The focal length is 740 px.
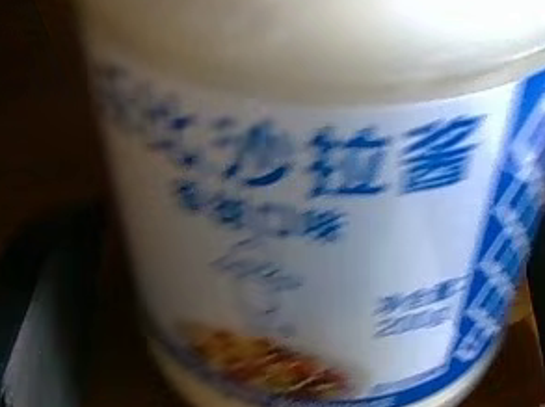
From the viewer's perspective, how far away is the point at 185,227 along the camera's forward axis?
0.254ft

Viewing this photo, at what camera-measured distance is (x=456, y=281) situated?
0.272ft

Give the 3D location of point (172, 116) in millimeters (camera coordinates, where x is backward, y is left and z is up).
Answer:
(-68, 9, 8)

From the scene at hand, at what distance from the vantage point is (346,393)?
0.091 metres

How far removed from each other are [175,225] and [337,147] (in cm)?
2.2

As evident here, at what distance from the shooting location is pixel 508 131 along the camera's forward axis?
2.74 inches

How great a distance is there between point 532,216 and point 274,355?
35mm

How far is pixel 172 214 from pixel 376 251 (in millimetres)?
22

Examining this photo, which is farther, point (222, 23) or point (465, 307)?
point (465, 307)

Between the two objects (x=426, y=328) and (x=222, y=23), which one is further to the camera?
(x=426, y=328)

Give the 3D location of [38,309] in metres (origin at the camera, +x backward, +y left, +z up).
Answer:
(-0.080, 0.025, -0.012)

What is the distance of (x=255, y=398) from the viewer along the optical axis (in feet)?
0.305

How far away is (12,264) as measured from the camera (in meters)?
0.085

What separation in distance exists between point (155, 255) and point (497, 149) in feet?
0.131

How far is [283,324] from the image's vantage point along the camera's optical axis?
0.083 metres

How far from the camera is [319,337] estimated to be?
0.084 meters

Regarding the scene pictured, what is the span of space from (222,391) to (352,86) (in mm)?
49

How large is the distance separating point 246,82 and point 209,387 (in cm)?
4.8

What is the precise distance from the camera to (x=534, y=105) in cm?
7.0

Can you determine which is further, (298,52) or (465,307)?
(465,307)

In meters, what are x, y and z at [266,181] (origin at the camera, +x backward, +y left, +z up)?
(-0.068, 0.001, 0.002)
